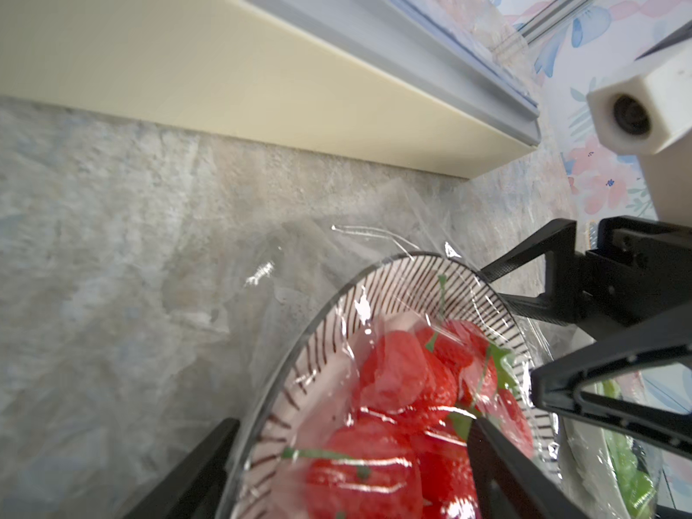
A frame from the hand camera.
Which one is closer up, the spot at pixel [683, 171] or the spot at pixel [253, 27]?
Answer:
The spot at pixel [253, 27].
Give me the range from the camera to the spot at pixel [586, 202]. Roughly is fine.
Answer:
The camera is 23in from the spot at pixel [586, 202].
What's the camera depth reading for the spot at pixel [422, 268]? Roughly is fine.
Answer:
I'd say 5in.
